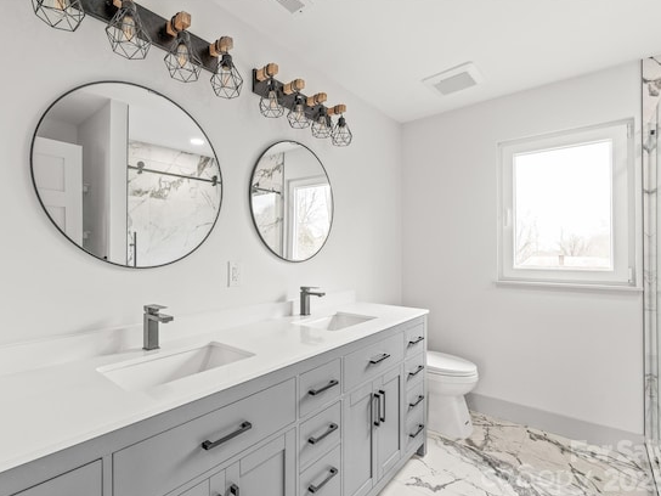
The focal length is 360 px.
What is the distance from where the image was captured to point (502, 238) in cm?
275

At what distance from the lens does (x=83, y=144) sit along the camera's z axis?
120cm

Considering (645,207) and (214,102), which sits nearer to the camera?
(214,102)

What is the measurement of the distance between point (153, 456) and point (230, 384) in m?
0.25

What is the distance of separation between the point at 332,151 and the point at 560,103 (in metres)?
1.58

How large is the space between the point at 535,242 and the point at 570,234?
0.69 ft

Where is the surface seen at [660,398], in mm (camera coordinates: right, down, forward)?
(1737, 796, 1997)

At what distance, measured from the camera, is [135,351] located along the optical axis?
4.11 ft

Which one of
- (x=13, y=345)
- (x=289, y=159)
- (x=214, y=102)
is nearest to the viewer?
(x=13, y=345)

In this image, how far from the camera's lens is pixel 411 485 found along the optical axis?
1.89m

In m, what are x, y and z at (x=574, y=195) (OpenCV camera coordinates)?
(1.65, -0.36, 2.54)

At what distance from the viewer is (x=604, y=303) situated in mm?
2365

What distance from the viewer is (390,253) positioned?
3.04 meters

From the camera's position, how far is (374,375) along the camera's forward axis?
1694 millimetres

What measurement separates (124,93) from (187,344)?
1.00 m

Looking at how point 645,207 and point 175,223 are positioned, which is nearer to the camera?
point 175,223

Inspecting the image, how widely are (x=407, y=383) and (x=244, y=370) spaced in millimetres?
1192

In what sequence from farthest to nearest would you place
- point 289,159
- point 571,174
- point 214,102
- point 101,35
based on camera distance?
point 571,174
point 289,159
point 214,102
point 101,35

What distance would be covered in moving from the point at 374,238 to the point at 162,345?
186 cm

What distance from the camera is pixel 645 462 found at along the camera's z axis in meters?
2.16

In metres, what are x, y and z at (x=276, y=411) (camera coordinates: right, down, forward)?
(-0.18, 0.54, 1.17)

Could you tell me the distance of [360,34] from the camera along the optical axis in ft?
6.43

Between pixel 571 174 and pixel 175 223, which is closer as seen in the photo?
pixel 175 223
